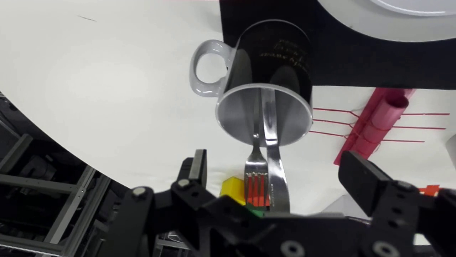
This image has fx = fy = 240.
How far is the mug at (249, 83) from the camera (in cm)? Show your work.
Physical span ≈ 10.9 cm
Opposite edges: (191, 87), (310, 80)
Span in the image = sqrt((310 - 191)^2 + (87 - 80)^2) = 119 px
Depth = focal length * physical span / span in the image = 240 * 10.9 / 119 = 22.0 cm
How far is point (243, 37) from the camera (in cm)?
25.5
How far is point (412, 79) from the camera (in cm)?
27.8
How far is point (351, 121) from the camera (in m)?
0.35
